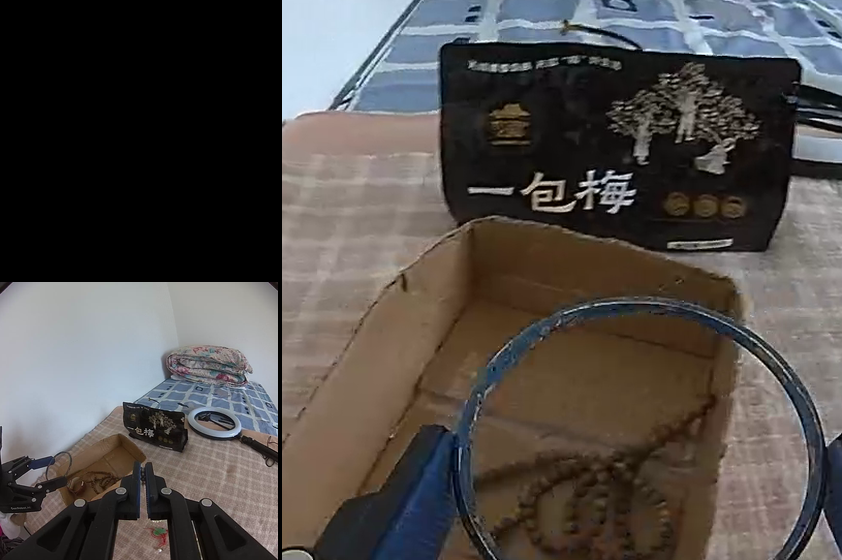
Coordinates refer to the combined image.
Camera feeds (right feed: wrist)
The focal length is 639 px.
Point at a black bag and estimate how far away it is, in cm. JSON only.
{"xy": [620, 155], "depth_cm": 41.7}
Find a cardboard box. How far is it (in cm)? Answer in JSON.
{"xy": [387, 346], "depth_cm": 30.6}
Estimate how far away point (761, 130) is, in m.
0.412
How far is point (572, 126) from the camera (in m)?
0.402
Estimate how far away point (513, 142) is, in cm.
40.2
